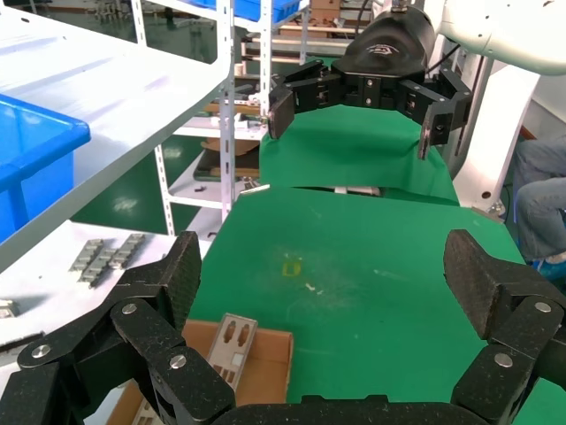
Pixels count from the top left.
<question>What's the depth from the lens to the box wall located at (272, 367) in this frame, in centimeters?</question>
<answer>52cm or so.</answer>
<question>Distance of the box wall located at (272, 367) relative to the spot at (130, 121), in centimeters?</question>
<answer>It comes to 38cm.</answer>
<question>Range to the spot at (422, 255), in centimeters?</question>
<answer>74cm, roughly.</answer>
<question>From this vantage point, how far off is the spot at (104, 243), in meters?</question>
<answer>Estimated at 0.93m.</answer>
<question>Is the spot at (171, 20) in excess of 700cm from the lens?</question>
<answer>No.</answer>
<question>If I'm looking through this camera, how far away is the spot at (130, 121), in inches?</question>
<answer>About 20in from the camera.</answer>
